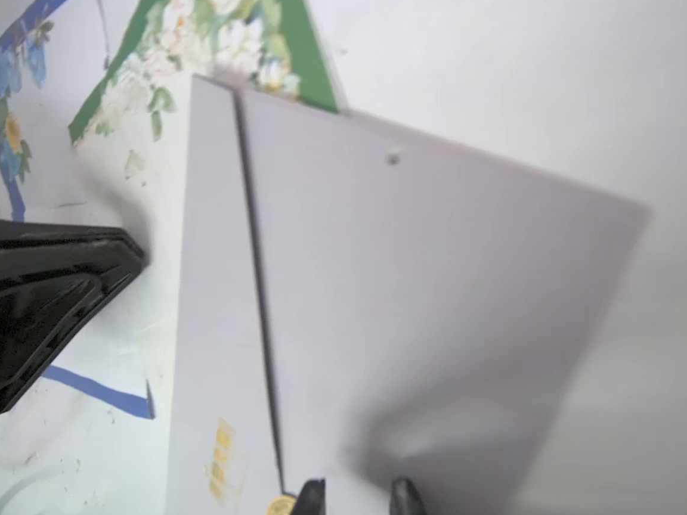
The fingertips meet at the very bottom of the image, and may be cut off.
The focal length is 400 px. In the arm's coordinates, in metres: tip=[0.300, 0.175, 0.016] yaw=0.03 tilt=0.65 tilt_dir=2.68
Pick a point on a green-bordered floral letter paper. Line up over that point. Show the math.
Green-bordered floral letter paper: pixel (219, 16)
Spot straight below the gripper: (379, 484)
Offset right in the picture ≈ -0.052 m
Offset up in the picture ≈ 0.114 m
Picture right, in the arm's axes = (cos(yaw), sin(yaw)) = (cos(0.03), sin(0.03)) = (1.000, 0.030)
Picture up, in the arm's axes = (-sin(yaw), cos(yaw)) = (-0.030, 1.000)
Move = offset right × picture right + offset up × picture up = -0.052 × (1.000, 0.030) + 0.114 × (-0.030, 1.000) = (-0.055, 0.112) m
New position = tip + move = (0.300, 0.175) + (-0.055, 0.112) = (0.245, 0.287) m
Length of the move = √((-0.055)² + 0.112²) = 0.125 m
Already lined up (within 0.02 m)? 0.125 ≥ 0.02, so no
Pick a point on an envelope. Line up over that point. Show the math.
Envelope: pixel (417, 276)
Spot straight below the gripper: (379, 484)
Offset right in the picture ≈ 0.010 m
Offset up in the picture ≈ 0.052 m
Picture right, in the arm's axes = (cos(yaw), sin(yaw)) = (cos(0.03), sin(0.03)) = (1.000, 0.030)
Picture up, in the arm's axes = (-sin(yaw), cos(yaw)) = (-0.030, 1.000)
Move = offset right × picture right + offset up × picture up = 0.010 × (1.000, 0.030) + 0.052 × (-0.030, 1.000) = (0.008, 0.052) m
New position = tip + move = (0.300, 0.175) + (0.008, 0.052) = (0.308, 0.227) m
Length of the move = √(0.008² + 0.052²) = 0.053 m
Already lined up (within 0.02 m)? 0.053 ≥ 0.02, so no
